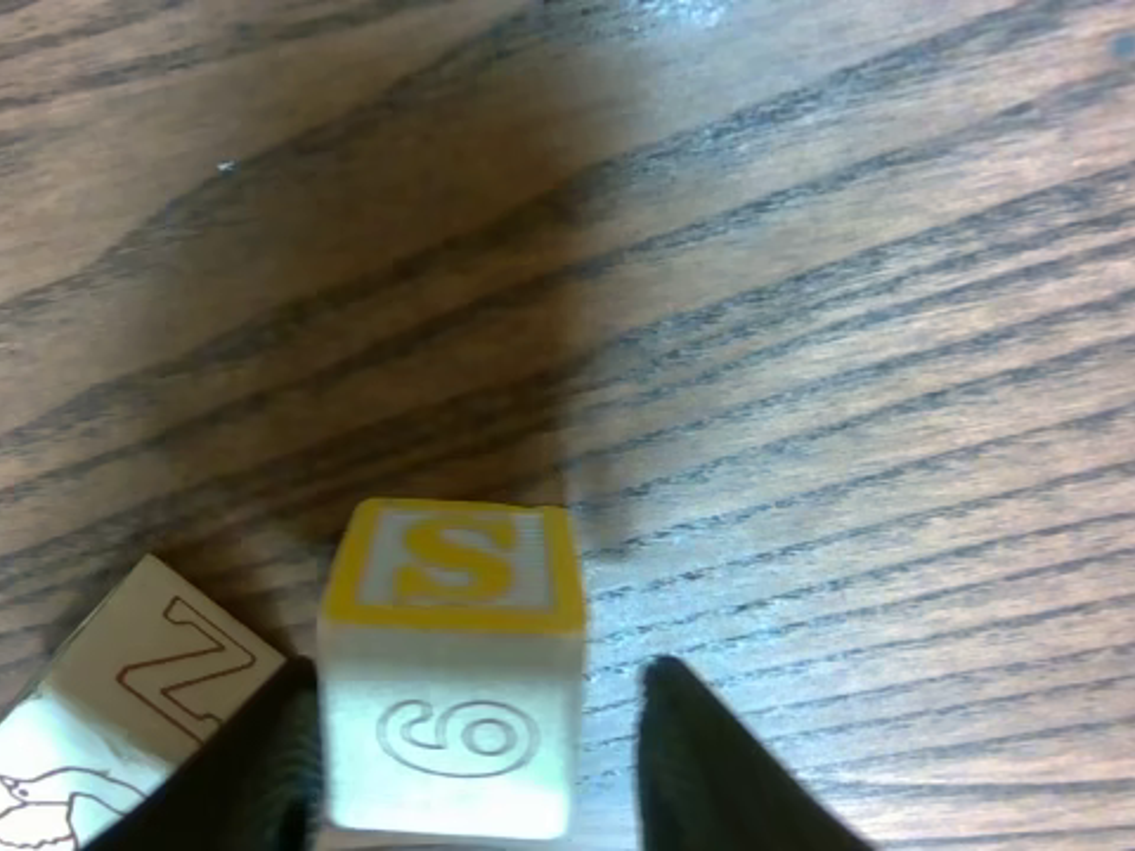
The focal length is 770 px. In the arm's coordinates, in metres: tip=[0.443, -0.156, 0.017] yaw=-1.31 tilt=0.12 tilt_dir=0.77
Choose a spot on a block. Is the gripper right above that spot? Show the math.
Block: at (450, 648)
Spot straight below the gripper: (464, 699)
Offset right in the image: about -0.001 m
Offset up in the image: about 0.016 m
Image right, in the arm's axes = (cos(yaw), sin(yaw)) = (cos(-1.31), sin(-1.31)) = (0.258, -0.966)
Image up, in the arm's axes = (-sin(yaw), cos(yaw)) = (0.966, 0.258)
Move = offset right * image right + offset up * image up = -0.001 * (0.258, -0.966) + 0.016 * (0.966, 0.258) = (0.015, 0.005) m
Goal = tip + move = (0.443, -0.156) + (0.015, 0.005) = (0.458, -0.151) m
Length of the move = sqrt(0.015^2 + 0.005^2) = 0.016 m
Lined up (within 0.02 m)? 0.016 < 0.02, so yes
